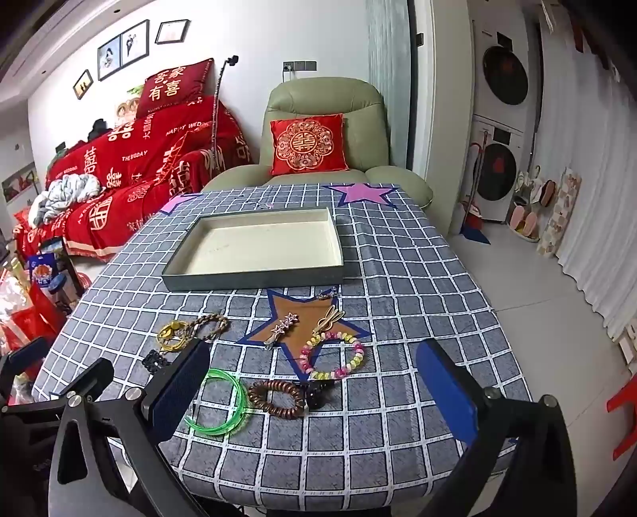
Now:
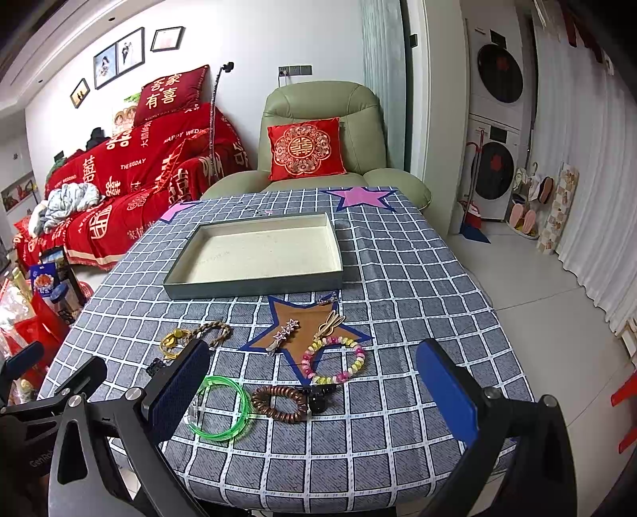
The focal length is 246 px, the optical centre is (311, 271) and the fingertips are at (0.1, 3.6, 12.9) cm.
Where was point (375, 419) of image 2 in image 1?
[373, 417]
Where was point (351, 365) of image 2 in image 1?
[350, 361]
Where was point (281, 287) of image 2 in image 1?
[280, 280]
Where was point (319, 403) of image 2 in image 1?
[316, 398]
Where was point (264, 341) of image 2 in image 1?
[262, 334]
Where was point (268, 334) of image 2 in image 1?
[266, 327]
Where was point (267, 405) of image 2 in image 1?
[264, 399]
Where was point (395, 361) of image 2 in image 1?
[394, 358]
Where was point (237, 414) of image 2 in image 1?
[233, 409]
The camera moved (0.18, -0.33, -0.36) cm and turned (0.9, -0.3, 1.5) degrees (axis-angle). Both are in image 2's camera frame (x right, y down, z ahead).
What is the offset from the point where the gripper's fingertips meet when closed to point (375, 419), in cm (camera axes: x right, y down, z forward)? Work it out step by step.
Same point in image 1: (373, 417)
Lens distortion: too large to triangulate
Depth ≈ 21.1 cm
Right of the camera ≈ 6.4 cm
Down from the camera ≈ 15.1 cm
From the fingertips = (right, down, depth) - fingertips = (6.4, 15.1, 21.1) - (0.1, 3.6, 12.9) = (6.3, 11.5, 8.2) cm
Between the fingers? no
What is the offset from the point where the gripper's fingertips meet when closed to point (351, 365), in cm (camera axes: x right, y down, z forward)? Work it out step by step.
Same point in image 1: (350, 361)
Lens distortion: small
Without the rotation = (350, 361) rotated by (-0.9, 0.3, -1.5) degrees = (354, 364)
Disparity in x = 354 - 351 = 3 px, too small to triangulate
Depth ≈ 26.7 cm
Right of the camera ≈ 4.6 cm
Down from the camera ≈ 10.9 cm
From the fingertips = (right, down, depth) - fingertips = (4.6, 10.9, 26.7) - (0.1, 3.6, 12.9) = (4.5, 7.3, 13.8) cm
Between the fingers? no
